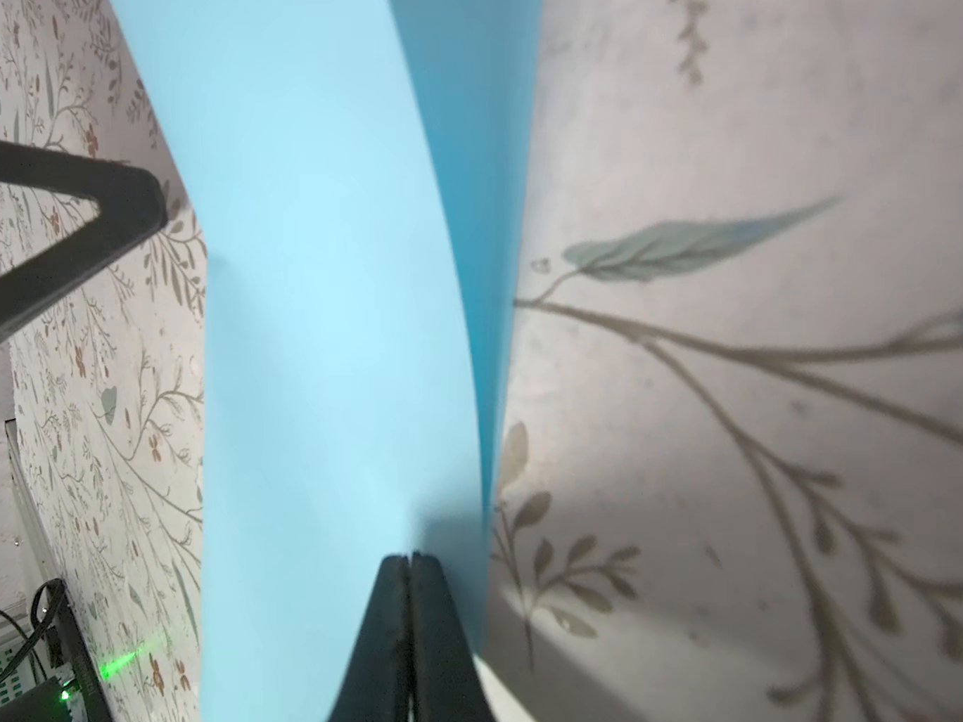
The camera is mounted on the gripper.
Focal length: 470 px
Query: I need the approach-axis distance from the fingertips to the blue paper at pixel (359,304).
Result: 0.9in.
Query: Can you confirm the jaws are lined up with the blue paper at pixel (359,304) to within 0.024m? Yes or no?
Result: No.
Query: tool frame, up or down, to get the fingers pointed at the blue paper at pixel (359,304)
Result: Up.
